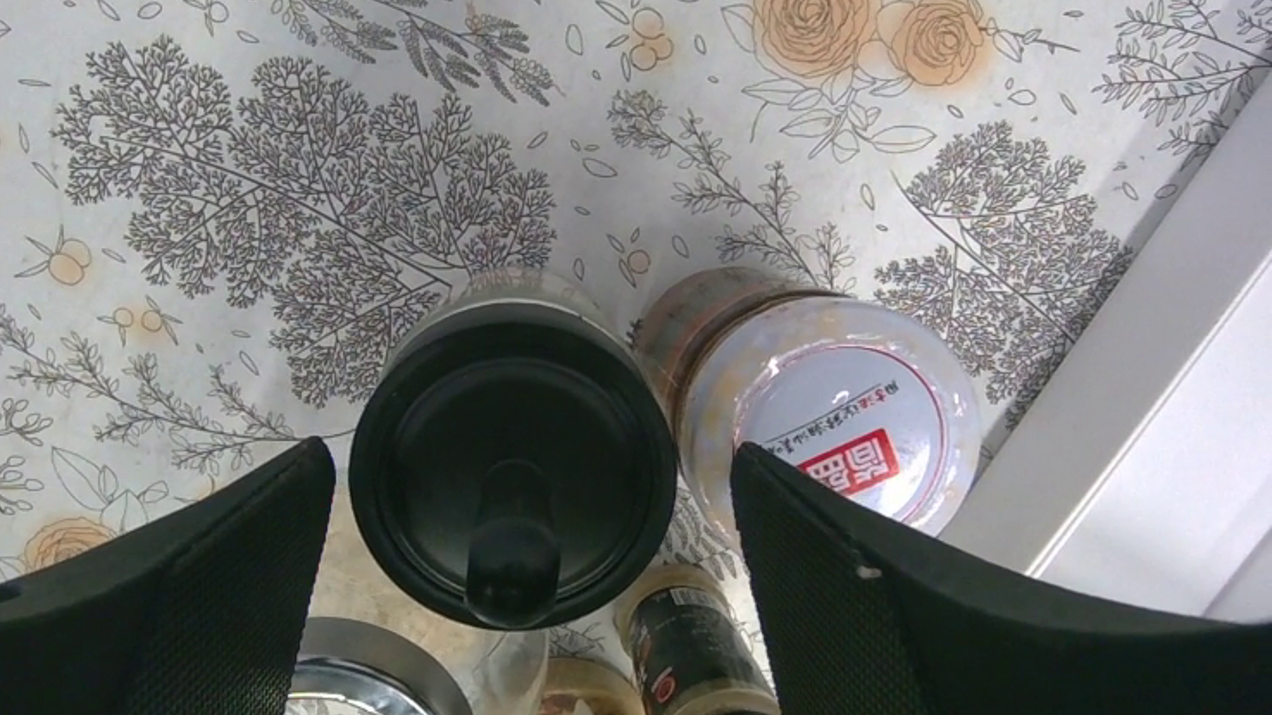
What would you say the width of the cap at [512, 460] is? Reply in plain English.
About 59 mm.

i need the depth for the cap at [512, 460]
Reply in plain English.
The cap at [512, 460] sits about 131 mm away.

